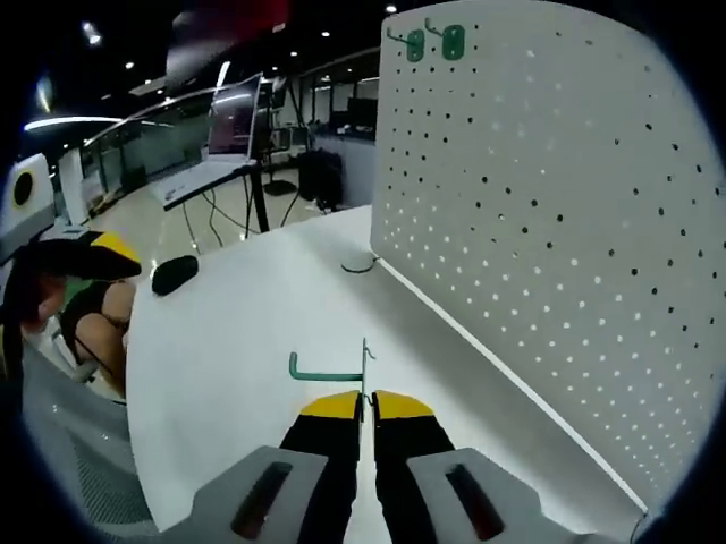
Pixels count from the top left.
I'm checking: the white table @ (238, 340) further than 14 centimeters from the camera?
Yes.

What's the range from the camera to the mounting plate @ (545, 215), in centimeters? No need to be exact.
15 centimeters.

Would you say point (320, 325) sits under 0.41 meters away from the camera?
Yes.

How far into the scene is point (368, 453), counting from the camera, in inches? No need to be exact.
7 inches.

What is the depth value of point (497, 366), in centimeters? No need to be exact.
24 centimeters.

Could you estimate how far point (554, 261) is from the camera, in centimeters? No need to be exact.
15 centimeters.

